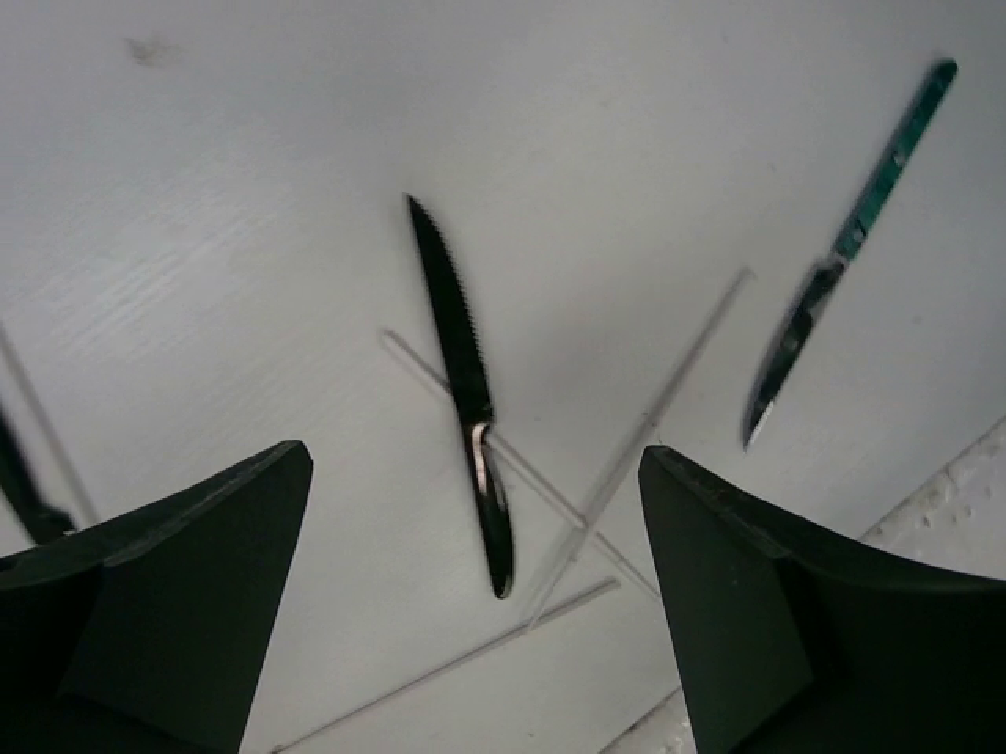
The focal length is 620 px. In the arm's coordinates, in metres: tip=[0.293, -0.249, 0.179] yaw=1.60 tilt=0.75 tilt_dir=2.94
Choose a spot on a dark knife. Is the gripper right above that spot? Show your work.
Dark knife: at (456, 330)
Where the gripper would land: (420, 369)
Error right in the image ≈ 0.017 m
Error up in the image ≈ 0.021 m
Image right, in the arm's axes = (cos(yaw), sin(yaw)) = (cos(1.60), sin(1.60)) = (-0.029, 1.000)
Image up, in the arm's axes = (-sin(yaw), cos(yaw)) = (-1.000, -0.029)
Move = error right × image right + error up × image up = 0.017 × (-0.029, 1.000) + 0.021 × (-1.000, -0.029) = (-0.021, 0.016) m
New position = tip + move = (0.293, -0.249) + (-0.021, 0.016) = (0.272, -0.233) m
Distance to move = √((-0.021)² + 0.016²) = 0.026 m
Lined up (within 0.02 m)? 0.026 ≥ 0.02, so no
